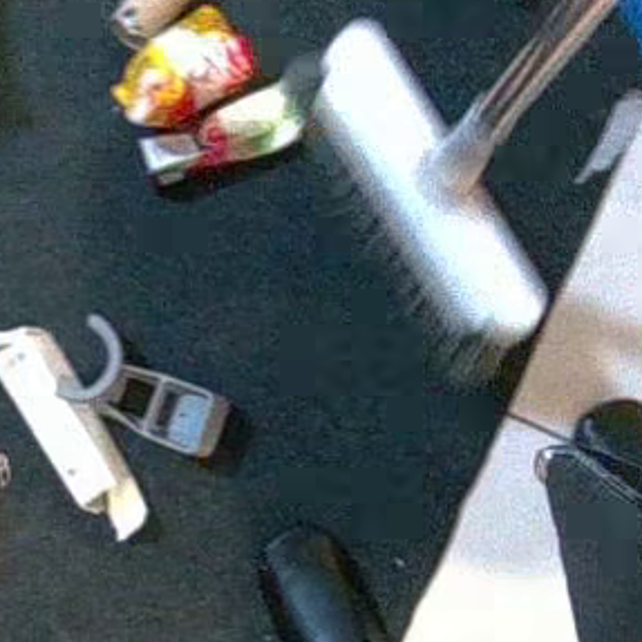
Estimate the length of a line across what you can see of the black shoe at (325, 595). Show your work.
Physical size ~ 6.6 cm
Edges: (276, 620), (358, 579)
Apparent size = sqrt((358 - 276)**2 + (620 - 579)**2) = 92 px
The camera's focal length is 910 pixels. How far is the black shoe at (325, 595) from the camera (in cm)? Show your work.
Distance from the camera = focal length * physical size / apparent size = 910 * 6.6 / 92 = 65.3 cm
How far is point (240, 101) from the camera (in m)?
0.651
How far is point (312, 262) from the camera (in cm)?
66.0
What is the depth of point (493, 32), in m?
0.656
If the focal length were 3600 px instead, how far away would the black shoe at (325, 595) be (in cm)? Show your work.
Distance from the camera = focal length * physical size / apparent size = 3600 * 6.6 / 92 = 258.3 cm
